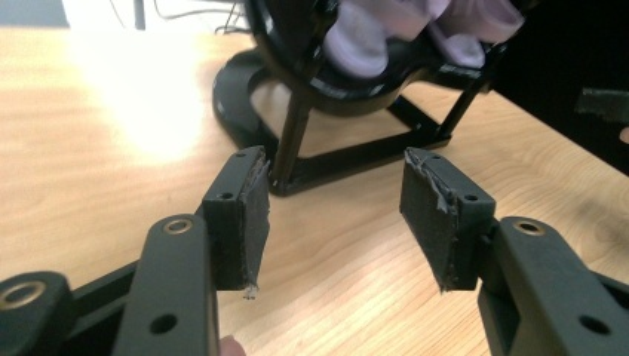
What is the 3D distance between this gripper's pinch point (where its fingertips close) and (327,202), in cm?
16.9

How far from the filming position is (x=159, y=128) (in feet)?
0.961

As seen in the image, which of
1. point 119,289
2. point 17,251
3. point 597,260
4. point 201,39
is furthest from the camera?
point 201,39

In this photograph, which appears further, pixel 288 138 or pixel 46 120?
pixel 46 120

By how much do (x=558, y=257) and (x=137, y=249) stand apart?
0.715ft

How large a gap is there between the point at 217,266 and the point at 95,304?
2.7cm

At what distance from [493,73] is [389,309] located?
26.4cm

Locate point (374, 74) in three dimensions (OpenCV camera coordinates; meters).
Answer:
(0.045, -0.075, 0.234)

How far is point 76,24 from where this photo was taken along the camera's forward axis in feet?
5.216

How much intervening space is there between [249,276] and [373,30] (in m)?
0.209

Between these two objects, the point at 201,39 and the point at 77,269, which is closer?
the point at 77,269

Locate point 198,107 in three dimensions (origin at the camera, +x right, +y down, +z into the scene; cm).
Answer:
(-11.8, -7.2, 33.0)

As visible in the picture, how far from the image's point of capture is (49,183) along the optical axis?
0.223 meters

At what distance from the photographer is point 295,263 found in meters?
0.230

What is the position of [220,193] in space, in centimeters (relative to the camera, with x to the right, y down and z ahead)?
(-2.3, 0.4, 8.0)

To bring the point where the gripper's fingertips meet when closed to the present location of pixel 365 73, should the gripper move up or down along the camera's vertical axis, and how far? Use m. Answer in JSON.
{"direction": "up", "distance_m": 0.081}

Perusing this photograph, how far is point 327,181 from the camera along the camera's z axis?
295 millimetres

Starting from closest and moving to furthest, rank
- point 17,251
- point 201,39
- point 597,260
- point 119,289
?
point 119,289
point 17,251
point 597,260
point 201,39

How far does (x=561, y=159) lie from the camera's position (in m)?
0.478

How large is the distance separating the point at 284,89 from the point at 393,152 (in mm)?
159

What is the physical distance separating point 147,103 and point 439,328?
1.053 ft

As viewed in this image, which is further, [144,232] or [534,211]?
[534,211]

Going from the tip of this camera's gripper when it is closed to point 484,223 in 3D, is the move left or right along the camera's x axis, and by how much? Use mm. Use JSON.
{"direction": "right", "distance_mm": 31}

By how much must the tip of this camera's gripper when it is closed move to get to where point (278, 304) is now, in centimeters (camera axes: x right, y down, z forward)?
(-3.3, 7.5, 9.2)

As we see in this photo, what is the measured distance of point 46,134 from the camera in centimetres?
25.3

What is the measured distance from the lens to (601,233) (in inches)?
14.30

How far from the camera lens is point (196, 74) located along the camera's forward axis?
14.76 inches
